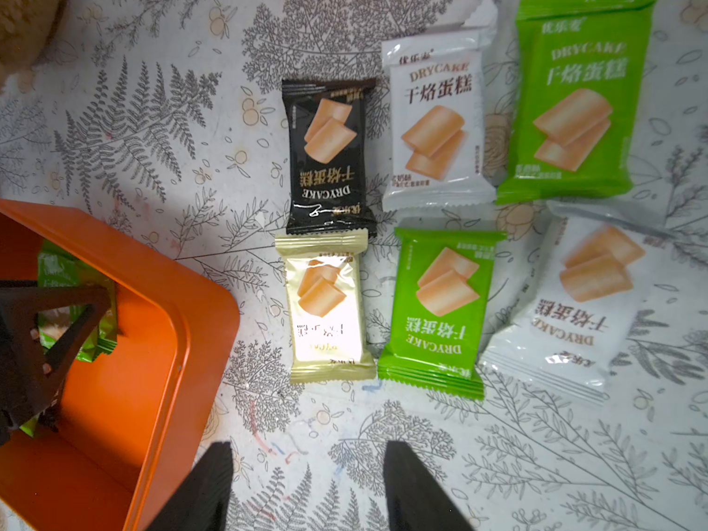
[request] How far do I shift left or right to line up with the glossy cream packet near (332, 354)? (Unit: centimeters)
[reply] 1.3 cm right.
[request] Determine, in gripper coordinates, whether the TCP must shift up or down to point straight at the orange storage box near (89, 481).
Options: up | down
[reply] down
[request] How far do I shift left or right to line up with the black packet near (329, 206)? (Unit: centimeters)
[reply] 1.0 cm right.
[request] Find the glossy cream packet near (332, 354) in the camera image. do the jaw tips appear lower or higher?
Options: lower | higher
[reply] lower
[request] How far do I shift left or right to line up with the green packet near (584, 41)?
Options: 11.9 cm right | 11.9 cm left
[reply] 11.9 cm right
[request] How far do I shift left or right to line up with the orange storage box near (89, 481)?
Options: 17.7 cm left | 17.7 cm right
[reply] 17.7 cm left
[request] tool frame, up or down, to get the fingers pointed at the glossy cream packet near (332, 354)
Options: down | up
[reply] down
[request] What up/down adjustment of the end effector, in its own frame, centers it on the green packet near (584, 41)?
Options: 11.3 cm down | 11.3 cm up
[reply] 11.3 cm up
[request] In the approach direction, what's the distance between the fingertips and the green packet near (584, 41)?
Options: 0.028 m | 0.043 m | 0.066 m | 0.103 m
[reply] 0.103 m
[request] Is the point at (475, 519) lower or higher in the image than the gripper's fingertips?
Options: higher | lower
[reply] lower
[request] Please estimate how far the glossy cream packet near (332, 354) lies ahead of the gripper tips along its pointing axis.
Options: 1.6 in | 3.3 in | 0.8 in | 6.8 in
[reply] 3.3 in
